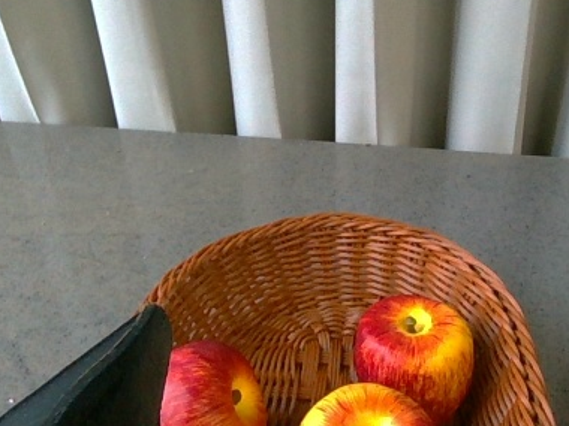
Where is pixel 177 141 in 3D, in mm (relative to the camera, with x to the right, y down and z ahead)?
(-125, -85, 724)

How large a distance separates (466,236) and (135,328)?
1.551 feet

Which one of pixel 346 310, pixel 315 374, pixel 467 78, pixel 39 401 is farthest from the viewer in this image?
pixel 467 78

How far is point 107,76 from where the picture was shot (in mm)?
765

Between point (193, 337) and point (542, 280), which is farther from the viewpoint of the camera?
point (542, 280)

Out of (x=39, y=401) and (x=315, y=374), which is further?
(x=315, y=374)

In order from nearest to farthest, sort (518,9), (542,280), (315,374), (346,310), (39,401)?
1. (39,401)
2. (315,374)
3. (346,310)
4. (542,280)
5. (518,9)

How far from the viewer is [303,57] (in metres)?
0.66

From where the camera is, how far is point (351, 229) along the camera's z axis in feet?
1.41

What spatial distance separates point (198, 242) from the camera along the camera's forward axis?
0.54 metres

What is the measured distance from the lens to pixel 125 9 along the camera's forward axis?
64.3 centimetres

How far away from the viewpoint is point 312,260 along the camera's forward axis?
43.8 cm

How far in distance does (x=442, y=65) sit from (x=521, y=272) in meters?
0.27

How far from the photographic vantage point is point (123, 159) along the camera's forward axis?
2.273ft

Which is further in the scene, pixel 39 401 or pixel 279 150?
pixel 279 150

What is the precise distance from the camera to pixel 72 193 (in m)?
0.63

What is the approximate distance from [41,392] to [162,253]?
460mm

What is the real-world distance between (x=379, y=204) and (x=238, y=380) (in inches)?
12.21

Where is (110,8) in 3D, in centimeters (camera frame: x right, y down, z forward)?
(-18.3, -21.8, 65.0)

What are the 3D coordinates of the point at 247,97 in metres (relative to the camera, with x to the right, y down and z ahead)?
(-0.040, -0.131, 0.684)

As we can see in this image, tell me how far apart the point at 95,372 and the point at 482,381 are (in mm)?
292

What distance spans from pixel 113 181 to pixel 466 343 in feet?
1.45

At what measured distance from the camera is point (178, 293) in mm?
390
